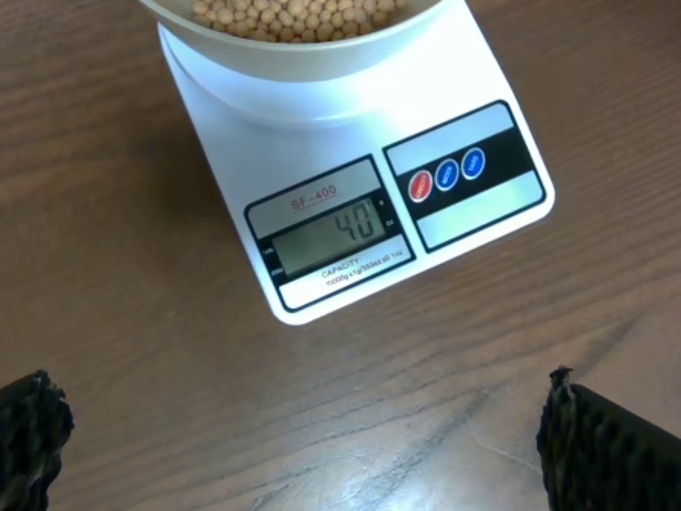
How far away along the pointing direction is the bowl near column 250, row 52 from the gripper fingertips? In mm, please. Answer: About 108 mm
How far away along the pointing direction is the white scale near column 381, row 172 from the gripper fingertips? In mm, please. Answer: About 161 mm
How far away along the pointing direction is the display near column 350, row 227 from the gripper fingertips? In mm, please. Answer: About 148 mm
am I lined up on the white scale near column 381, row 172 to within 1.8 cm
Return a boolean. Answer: False
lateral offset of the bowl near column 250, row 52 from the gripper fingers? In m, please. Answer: Left by 0.019 m
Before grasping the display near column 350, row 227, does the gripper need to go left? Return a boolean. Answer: False
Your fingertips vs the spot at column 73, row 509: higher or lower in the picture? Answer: Higher
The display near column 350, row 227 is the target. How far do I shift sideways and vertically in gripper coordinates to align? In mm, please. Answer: Right by 21 mm, down by 31 mm
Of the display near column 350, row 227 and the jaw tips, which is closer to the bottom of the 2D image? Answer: The jaw tips
